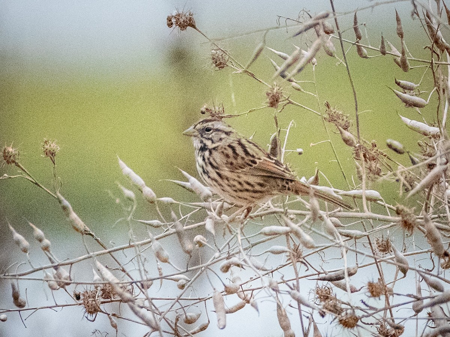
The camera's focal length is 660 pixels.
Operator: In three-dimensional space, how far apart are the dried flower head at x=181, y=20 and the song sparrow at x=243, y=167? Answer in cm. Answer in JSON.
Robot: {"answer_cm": 13.4}
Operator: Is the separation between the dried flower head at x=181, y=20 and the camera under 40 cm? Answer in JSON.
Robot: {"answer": false}
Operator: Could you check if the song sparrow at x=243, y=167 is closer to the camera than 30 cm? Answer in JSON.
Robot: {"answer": false}
